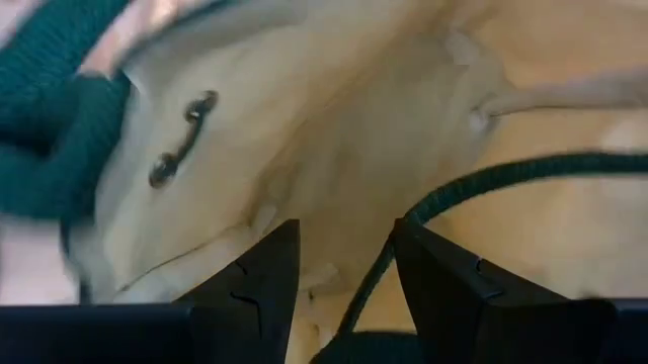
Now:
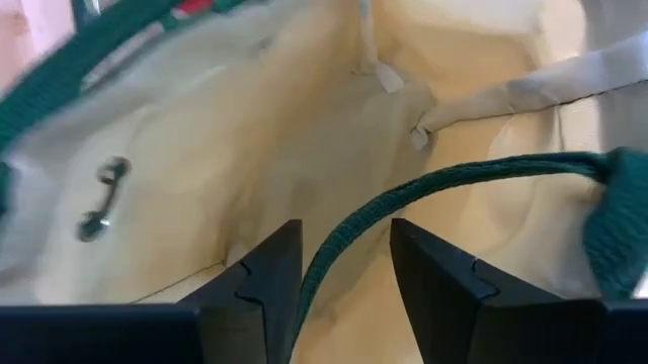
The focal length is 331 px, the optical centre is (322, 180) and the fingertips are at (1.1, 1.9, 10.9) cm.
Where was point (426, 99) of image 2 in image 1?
[497, 79]
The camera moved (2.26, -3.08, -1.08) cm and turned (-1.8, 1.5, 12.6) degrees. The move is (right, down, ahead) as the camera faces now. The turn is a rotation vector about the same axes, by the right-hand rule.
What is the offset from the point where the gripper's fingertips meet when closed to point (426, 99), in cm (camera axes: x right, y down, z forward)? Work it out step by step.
In image 1: (497, 79)
Lens distortion: small
Corrected for the turn = (497, 79) rotated by (1.8, -1.5, -12.6) degrees = (461, 34)
Parallax in y = 34 - 99 = -65 px
Pixels from centre = 34 - 180 = -146 px
Depth = (focal length * move down - pixels from centre * move ahead) / parallax = (331 * (-3.08) - (-146) * (-1.08)) / (-65) = (-1019.48 - 157.68) / (-65) = -1177.16 / (-65) = 18.1 cm
Right of the camera = (x - centre x) * depth / focal length = (426 - 322) * 18.1 / 331 = 5.7 cm
Down from the camera = (y - centre y) * depth / focal length = (99 - 180) * 18.1 / 331 = -4.4 cm
Offset = (right, down, depth) - fingertips = (5.7, -4.4, 18.1) - (1.1, 1.9, 10.9) = (4.6, -6.3, 7.2) cm
Between the fingers? no
